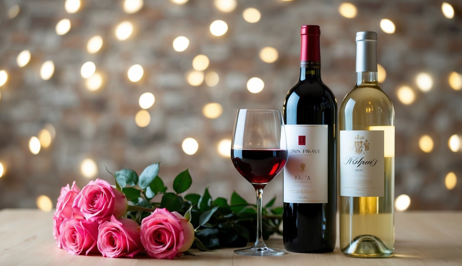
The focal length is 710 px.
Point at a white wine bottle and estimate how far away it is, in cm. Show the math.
Location: (366, 160)
Endpoints: (366, 31), (367, 257)
Apparent span = √((367 − 366)² + (257 − 31)²) = 226 px
True span ≈ 29.6 cm
Depth = focal length × true span / apparent span = 710 × 29.6 / 226 = 93.0 cm
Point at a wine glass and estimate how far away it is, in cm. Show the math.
Location: (259, 159)
Endpoints: (257, 109), (259, 254)
Apparent span = √((259 − 257)² + (254 − 109)²) = 145 px
True span ≈ 19.4 cm
Depth = focal length × true span / apparent span = 710 × 19.4 / 145 = 95.0 cm
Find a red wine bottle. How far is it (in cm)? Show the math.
Location: (310, 156)
Endpoints: (310, 25), (310, 253)
Apparent span = 253 − 25 = 228 px
True span ≈ 30.6 cm
Depth = focal length × true span / apparent span = 710 × 30.6 / 228 = 95.3 cm
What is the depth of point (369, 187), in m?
0.925
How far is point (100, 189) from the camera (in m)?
0.920
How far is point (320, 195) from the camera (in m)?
0.954
